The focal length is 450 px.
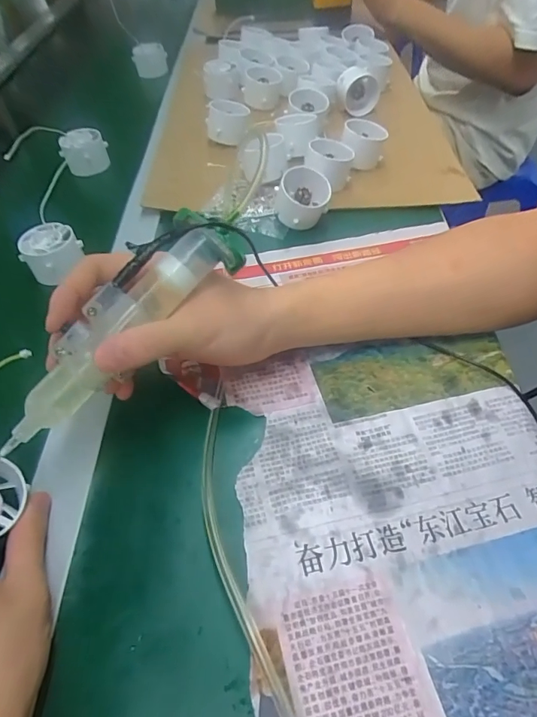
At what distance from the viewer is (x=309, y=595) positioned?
0.817ft

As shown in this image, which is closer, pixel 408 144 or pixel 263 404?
pixel 263 404

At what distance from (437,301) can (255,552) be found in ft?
0.697

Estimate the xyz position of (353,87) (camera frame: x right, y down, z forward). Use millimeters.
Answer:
(111, -355, 594)

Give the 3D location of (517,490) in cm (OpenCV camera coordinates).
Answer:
(15.6, 8.3, 28.4)

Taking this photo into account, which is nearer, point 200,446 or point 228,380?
point 200,446

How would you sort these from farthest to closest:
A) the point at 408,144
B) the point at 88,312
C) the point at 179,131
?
the point at 408,144
the point at 179,131
the point at 88,312

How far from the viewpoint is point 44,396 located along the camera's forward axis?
25.9cm

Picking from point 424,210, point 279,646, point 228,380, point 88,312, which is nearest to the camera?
point 279,646

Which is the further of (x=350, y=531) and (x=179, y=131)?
(x=179, y=131)

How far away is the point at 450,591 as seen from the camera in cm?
25.0

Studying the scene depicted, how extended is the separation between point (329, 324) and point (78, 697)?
25.5 centimetres

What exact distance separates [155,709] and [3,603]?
90mm

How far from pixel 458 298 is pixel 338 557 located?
199 millimetres

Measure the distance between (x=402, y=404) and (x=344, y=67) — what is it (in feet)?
1.744

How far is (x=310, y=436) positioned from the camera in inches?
12.27

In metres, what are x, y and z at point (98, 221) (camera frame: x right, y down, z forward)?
(-0.231, -0.187, 0.615)

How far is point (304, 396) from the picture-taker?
0.333m

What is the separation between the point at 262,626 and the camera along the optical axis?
0.241 meters

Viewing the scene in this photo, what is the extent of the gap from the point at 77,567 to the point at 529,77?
99.6 cm

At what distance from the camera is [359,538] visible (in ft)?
0.876

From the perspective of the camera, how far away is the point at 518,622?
0.785 ft

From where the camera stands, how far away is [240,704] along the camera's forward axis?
0.725 feet
